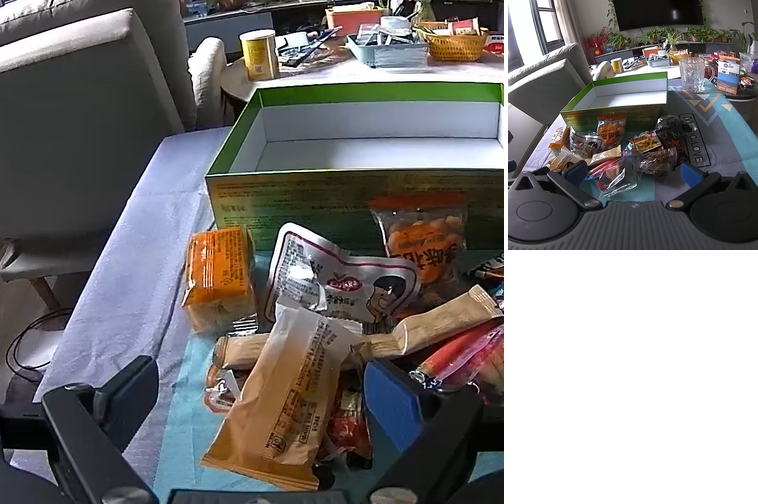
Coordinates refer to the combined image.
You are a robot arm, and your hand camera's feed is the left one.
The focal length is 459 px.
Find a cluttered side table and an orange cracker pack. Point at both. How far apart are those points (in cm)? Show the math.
Cluttered side table: at (325, 67), depth ≈ 106.9 cm
Orange cracker pack: at (219, 276), depth ≈ 29.1 cm
Offset in the image plane ≈ 52.5 cm
Depth offset = 106.9 − 29.1 = 77.8 cm
Straight-line distance = √(offset in the image plane² + depth offset²) = √(52.5² + 77.8²) = 93.9 cm
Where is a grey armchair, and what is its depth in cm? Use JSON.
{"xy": [39, 105], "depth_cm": 63.9}
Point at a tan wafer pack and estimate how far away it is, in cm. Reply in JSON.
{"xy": [290, 393], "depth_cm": 20.7}
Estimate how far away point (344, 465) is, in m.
0.213
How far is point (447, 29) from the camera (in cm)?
104.2
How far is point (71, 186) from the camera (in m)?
0.843
